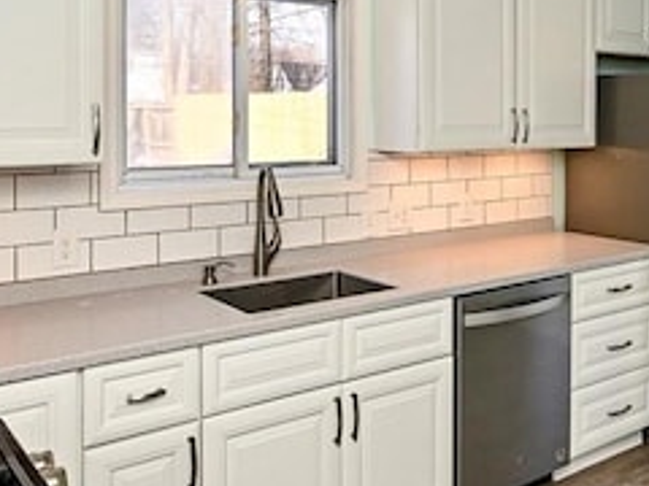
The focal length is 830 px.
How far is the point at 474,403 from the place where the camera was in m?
2.96

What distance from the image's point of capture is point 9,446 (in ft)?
5.21

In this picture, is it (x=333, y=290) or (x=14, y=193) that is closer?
(x=14, y=193)

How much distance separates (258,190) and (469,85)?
0.91m

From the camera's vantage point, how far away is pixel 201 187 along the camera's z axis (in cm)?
296

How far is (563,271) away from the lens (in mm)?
3120

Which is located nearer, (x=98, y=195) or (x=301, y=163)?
(x=98, y=195)

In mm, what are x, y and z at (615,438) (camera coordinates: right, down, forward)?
(1223, 812, 3475)

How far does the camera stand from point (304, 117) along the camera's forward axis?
10.7 ft

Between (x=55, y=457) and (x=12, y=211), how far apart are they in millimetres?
801

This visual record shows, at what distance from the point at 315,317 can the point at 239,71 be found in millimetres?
1042

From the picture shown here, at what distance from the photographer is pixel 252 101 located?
123 inches

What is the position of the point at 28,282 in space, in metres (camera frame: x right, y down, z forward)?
(-0.87, 0.10, 2.70)

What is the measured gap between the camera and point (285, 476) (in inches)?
102

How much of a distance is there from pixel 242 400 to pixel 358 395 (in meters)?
0.41

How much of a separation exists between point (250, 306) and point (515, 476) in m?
1.15

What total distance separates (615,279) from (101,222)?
6.55ft

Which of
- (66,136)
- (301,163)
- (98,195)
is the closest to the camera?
(66,136)

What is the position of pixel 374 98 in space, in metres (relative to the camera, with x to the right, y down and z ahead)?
(0.20, -0.58, 3.25)

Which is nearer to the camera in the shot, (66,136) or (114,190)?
(66,136)

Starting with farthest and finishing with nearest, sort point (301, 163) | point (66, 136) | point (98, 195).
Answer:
point (301, 163) → point (98, 195) → point (66, 136)

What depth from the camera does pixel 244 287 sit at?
9.55 ft

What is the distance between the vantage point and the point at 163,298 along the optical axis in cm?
275
